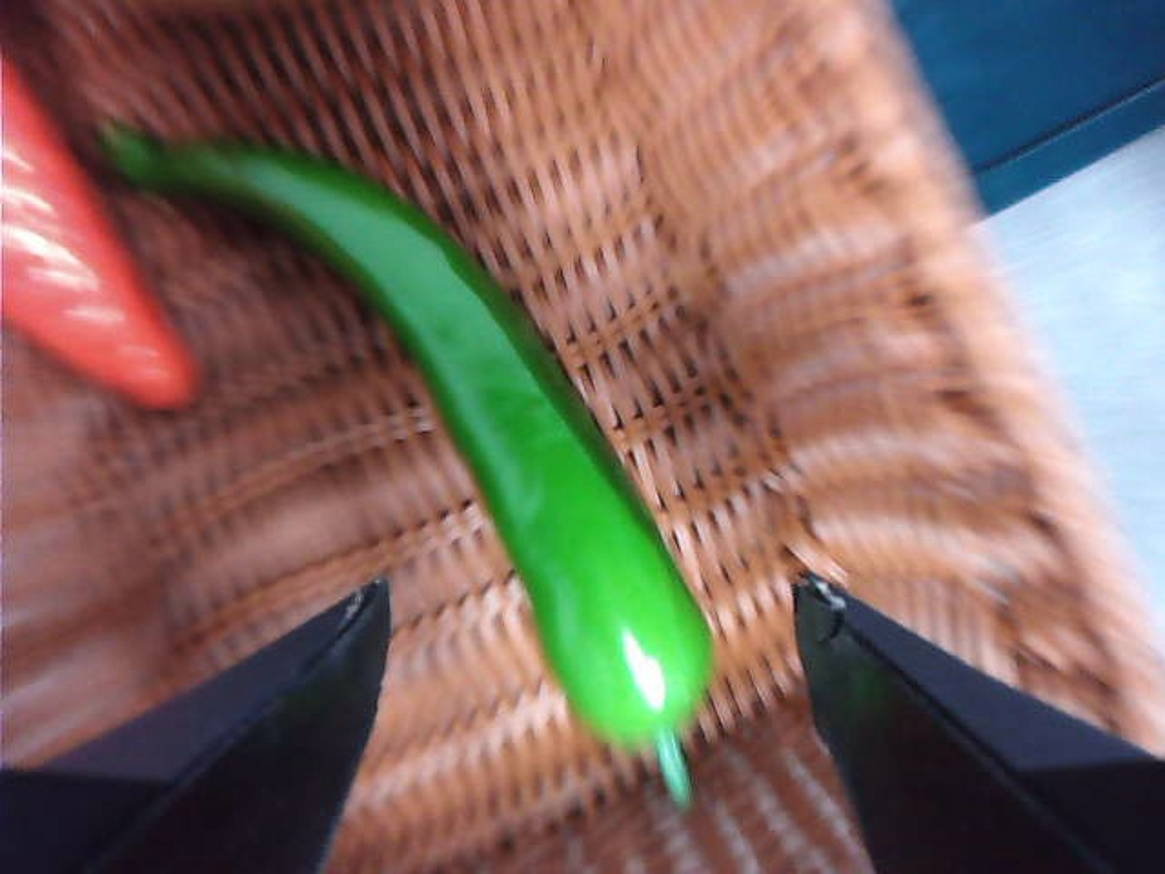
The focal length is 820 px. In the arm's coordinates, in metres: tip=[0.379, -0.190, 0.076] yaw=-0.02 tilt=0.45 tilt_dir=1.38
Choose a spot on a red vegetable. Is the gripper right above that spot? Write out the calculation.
Red vegetable: at (73, 274)
Going straight down, the gripper lands at: (586, 592)
Gap right in the image ≈ -0.097 m
Gap up in the image ≈ 0.061 m
Image right, in the arm's axes = (cos(yaw), sin(yaw)) = (cos(-0.02), sin(-0.02)) = (1.000, -0.020)
Image up, in the arm's axes = (-sin(yaw), cos(yaw)) = (0.020, 1.000)
Move = gap right × image right + gap up × image up = -0.097 × (1.000, -0.020) + 0.061 × (0.020, 1.000) = (-0.096, 0.063) m
Target = tip + move = (0.379, -0.190) + (-0.096, 0.063) = (0.283, -0.127) m
Length of the move = √((-0.096)² + 0.063²) = 0.115 m
Lined up (within 0.02 m)? 0.115 ≥ 0.02, so no
